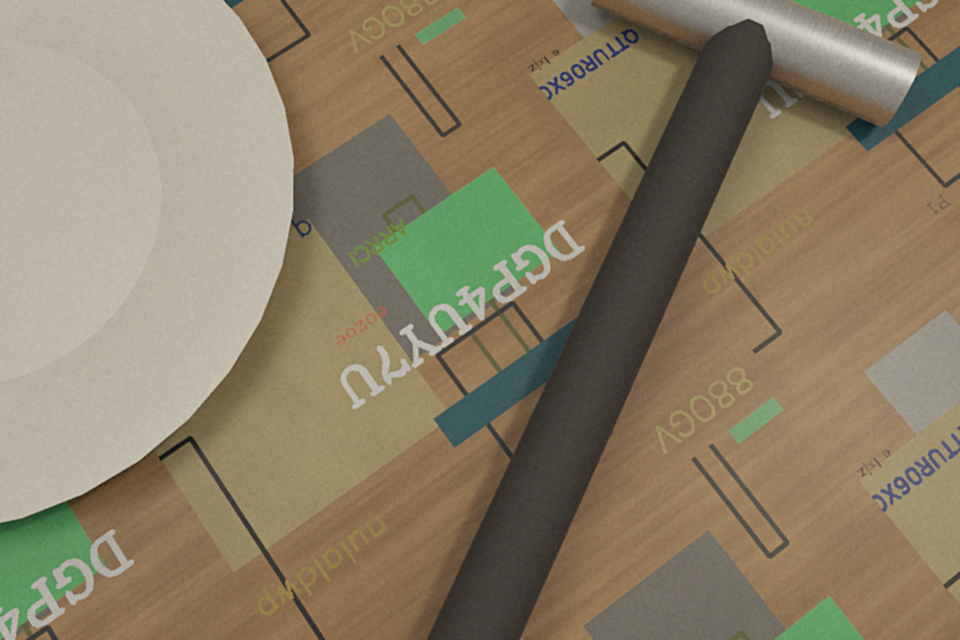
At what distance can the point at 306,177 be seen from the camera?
1.165 feet

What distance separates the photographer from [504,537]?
29.9 cm

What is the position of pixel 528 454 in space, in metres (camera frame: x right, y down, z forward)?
(0.015, 0.040, 0.308)

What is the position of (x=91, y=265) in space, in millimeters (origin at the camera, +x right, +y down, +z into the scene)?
(-130, -18, 342)

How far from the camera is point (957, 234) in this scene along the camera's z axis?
0.351m

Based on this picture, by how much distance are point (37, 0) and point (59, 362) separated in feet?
0.432

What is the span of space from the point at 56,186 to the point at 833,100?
0.267m

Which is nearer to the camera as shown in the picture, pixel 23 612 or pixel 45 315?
pixel 23 612

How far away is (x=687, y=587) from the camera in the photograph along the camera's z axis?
320mm

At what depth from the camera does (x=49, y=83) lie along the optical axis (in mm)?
359

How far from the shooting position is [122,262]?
1.123 feet

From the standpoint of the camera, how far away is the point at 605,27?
0.371m

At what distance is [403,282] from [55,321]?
11.5 cm

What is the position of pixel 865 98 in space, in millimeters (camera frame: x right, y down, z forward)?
(129, -74, 343)

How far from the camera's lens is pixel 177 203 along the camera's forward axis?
0.345 meters

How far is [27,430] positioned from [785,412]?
242 mm

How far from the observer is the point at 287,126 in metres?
0.344

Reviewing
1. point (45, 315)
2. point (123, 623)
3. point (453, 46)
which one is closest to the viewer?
point (123, 623)

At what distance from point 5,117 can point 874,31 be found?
1.019ft

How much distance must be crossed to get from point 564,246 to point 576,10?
0.299 feet

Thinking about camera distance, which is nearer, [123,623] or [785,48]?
[123,623]

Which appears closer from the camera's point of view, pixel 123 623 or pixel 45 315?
pixel 123 623

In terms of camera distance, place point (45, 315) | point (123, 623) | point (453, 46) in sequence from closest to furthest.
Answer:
point (123, 623) → point (45, 315) → point (453, 46)
